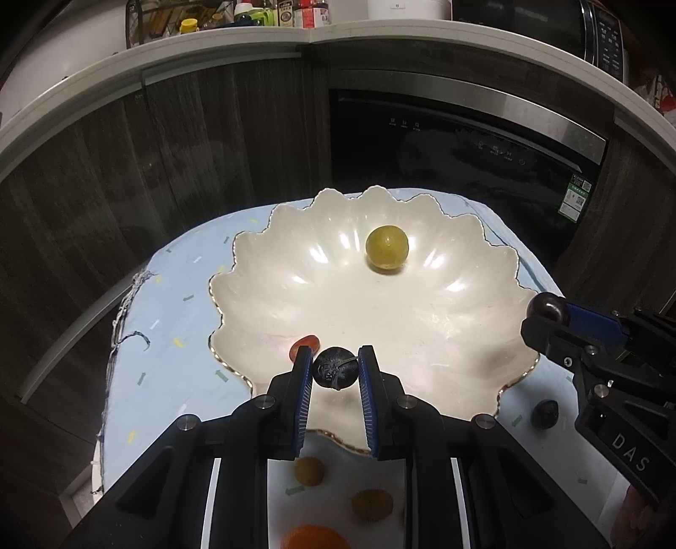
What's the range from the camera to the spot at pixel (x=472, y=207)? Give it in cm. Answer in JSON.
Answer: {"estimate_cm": 37.1}
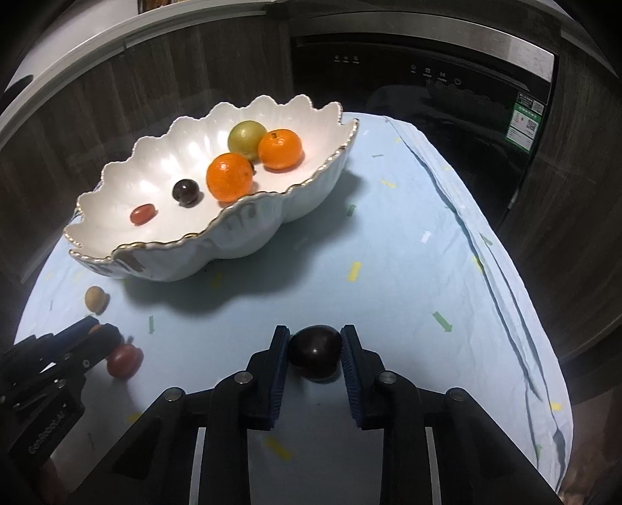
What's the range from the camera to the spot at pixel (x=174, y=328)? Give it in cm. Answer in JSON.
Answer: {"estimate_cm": 13.8}
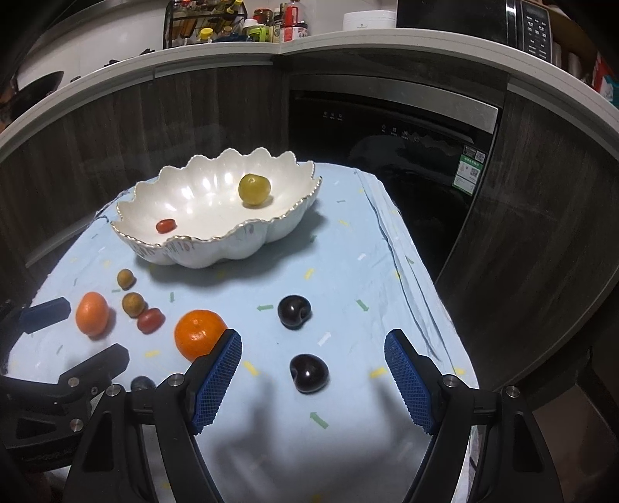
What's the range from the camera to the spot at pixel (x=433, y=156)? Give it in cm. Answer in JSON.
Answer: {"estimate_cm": 37.2}
